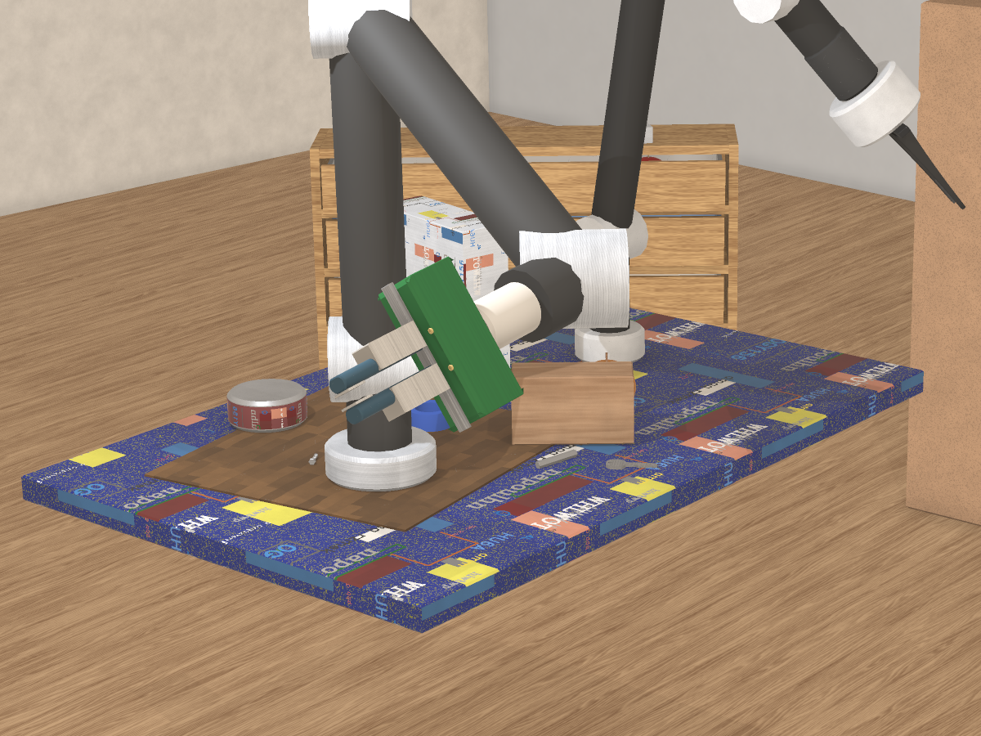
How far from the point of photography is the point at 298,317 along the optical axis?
5.453m

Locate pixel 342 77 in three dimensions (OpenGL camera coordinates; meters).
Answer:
(-0.139, 0.272, -2.379)

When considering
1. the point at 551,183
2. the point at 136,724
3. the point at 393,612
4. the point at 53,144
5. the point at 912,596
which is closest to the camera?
the point at 393,612

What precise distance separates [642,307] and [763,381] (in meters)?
1.706

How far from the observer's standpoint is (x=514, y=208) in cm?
221.4

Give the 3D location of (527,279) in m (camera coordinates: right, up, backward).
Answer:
(0.031, 0.075, -2.145)

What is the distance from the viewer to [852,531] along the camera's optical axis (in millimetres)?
4207

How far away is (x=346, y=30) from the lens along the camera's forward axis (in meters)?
2.343

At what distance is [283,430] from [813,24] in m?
0.706

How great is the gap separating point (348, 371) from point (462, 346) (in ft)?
0.361

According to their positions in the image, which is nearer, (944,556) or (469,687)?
(469,687)

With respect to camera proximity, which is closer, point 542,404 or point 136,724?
point 542,404

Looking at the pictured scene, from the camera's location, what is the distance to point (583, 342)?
289.9 centimetres

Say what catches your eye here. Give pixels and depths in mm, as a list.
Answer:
- block (573,403): 2624 mm
- key (624,464): 2575 mm

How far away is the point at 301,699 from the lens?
3640mm

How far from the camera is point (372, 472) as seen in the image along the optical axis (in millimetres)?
2509

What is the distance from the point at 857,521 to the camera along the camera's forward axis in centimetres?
425.2

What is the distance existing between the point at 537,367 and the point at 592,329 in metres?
0.273
